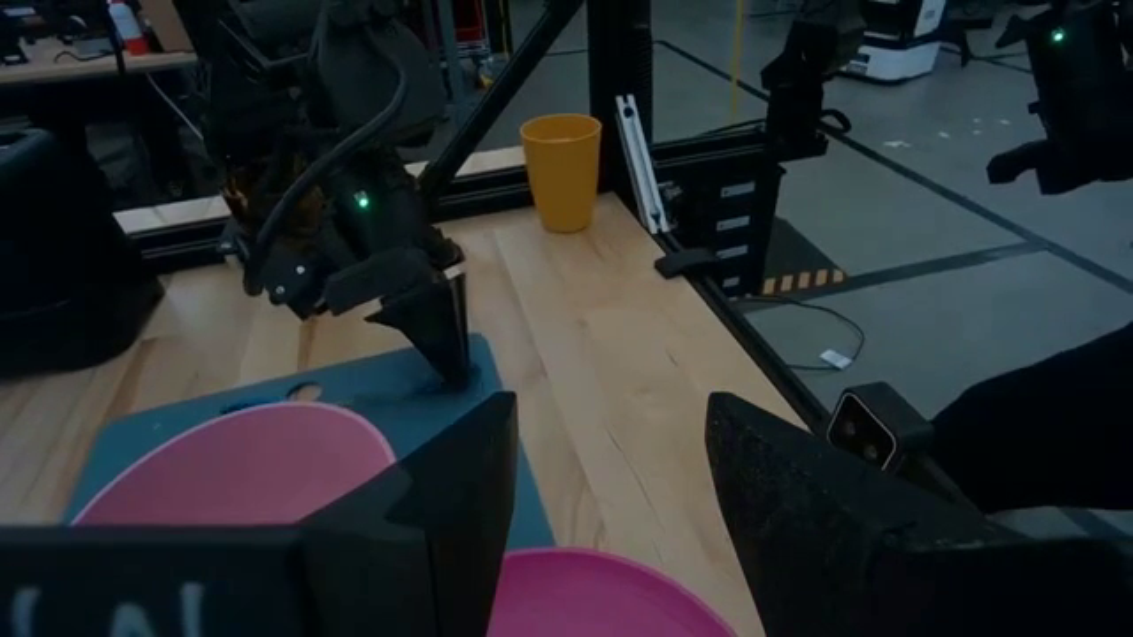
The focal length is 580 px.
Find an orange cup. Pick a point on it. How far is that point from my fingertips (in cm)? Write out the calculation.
Where the fingertips would meet: pixel (623, 424), depth ≈ 11.0 cm
Orange cup: pixel (563, 168), depth ≈ 55.8 cm
Forward = object depth - fingertip depth = 55.8 - 11.0 = 44.8 cm
Right of the fingertips ≈ -1.6 cm
Down from the fingertips ≈ -17.0 cm
Distance = √(forward² + right² + down²) = √(44.8² + (-1.6)² + (-17.0)²) = 47.9 cm
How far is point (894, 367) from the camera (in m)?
1.701
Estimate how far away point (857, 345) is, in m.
1.783
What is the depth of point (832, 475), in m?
0.072
